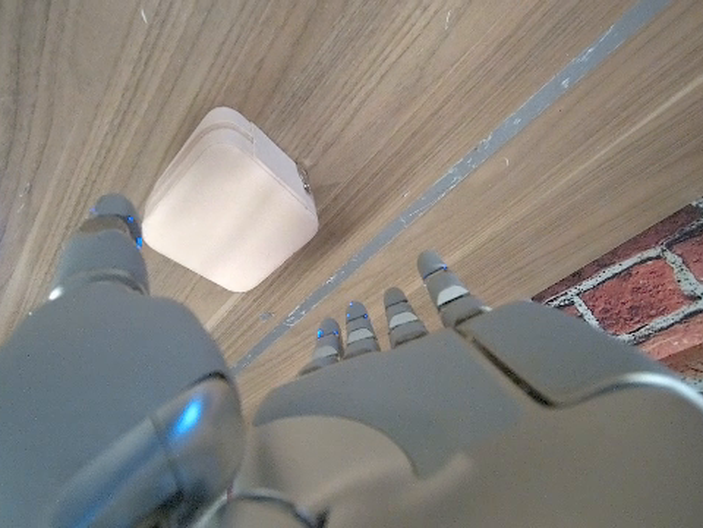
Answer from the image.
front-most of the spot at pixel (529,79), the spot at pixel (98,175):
the spot at pixel (98,175)
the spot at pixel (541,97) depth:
0.273 m
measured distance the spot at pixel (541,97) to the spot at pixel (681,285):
0.279 m
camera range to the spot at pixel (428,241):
0.354 m
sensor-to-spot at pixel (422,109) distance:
0.252 m
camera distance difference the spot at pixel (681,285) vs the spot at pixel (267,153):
0.186 m
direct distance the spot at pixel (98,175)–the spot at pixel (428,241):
0.297 m
